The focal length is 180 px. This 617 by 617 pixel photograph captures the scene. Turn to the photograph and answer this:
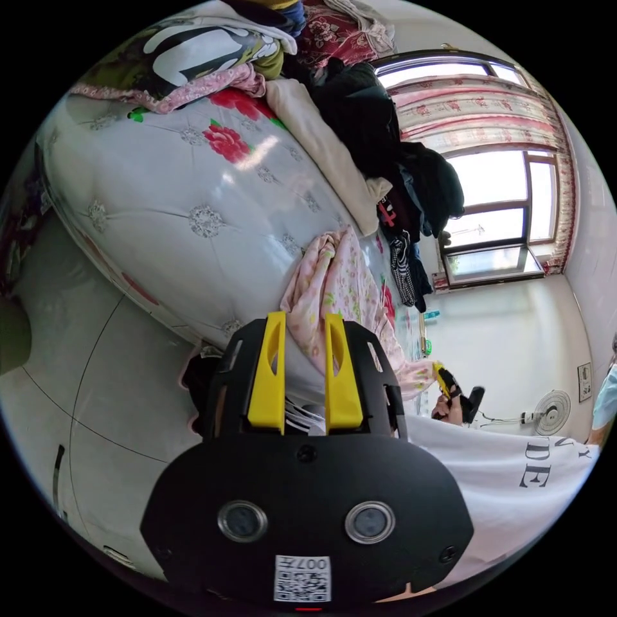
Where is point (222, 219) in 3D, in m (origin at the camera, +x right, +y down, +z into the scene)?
(-0.094, -0.102, 0.165)

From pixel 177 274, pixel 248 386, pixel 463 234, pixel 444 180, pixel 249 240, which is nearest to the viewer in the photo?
pixel 248 386

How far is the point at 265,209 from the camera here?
216mm

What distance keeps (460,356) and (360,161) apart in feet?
6.841

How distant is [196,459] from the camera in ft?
0.130

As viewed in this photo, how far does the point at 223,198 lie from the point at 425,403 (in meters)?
2.151

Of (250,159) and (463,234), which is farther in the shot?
(463,234)

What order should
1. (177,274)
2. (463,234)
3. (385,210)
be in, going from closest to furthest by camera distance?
(177,274) → (385,210) → (463,234)

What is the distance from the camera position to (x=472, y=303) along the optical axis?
169.1 cm

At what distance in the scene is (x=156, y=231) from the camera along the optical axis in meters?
0.114

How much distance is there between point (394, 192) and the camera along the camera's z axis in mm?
574

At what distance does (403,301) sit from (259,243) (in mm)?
900

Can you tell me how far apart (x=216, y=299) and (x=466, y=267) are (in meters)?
2.717

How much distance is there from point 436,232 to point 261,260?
2.755 feet

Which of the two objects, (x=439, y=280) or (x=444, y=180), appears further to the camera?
(x=439, y=280)

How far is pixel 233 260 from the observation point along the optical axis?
177 millimetres

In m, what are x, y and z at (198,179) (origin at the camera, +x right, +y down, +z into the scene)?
(-0.119, -0.143, 0.138)

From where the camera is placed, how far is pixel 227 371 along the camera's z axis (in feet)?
0.251

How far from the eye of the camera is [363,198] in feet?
1.547

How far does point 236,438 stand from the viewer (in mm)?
49

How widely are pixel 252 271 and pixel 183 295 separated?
0.261ft

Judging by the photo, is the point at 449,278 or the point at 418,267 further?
the point at 449,278

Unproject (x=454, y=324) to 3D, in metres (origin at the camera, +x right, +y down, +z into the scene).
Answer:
(1.713, 0.116, 1.755)
